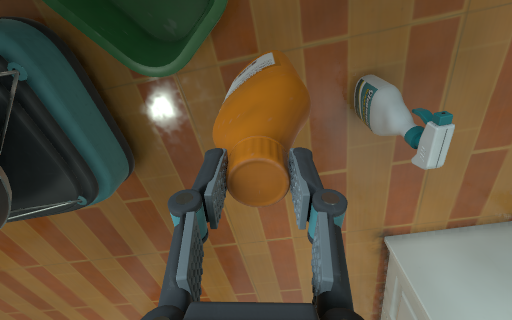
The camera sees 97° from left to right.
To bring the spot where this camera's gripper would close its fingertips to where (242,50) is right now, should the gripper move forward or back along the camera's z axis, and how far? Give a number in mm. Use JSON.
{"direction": "forward", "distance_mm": 362}

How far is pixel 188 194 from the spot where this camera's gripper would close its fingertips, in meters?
0.046

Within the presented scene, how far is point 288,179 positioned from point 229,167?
0.112 ft

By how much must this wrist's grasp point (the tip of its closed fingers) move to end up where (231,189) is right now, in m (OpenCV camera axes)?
(-0.016, 0.007, -0.001)

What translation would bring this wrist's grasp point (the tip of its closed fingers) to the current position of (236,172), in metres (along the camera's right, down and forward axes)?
(-0.012, -0.003, -0.008)

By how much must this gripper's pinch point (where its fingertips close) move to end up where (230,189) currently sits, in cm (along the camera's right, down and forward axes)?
(-1.6, 0.7, -0.1)

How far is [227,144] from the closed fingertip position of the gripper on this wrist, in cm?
4.7

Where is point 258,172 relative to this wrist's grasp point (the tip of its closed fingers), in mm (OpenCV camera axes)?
(0, -3, -8)

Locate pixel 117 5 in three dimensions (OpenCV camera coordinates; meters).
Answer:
(-0.277, -0.309, 0.456)

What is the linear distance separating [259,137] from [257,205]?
0.138 ft

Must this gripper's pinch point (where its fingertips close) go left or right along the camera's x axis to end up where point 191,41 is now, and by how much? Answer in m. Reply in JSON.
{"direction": "left", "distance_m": 0.112}

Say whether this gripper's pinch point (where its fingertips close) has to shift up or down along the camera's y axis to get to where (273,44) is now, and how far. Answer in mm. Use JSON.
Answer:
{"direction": "up", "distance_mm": 259}

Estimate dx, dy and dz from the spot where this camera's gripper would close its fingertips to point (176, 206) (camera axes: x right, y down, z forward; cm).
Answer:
(-3.6, 1.0, -3.8)

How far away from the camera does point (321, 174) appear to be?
2.203 feet

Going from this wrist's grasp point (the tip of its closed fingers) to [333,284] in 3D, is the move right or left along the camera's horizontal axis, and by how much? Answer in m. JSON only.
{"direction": "right", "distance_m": 0.024}

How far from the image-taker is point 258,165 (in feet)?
0.412

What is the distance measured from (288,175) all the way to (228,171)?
1.34 inches

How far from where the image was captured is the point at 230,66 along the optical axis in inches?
20.34

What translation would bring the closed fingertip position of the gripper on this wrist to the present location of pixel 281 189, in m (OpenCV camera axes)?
(0.014, 0.007, -0.002)

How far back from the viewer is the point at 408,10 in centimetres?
45.3
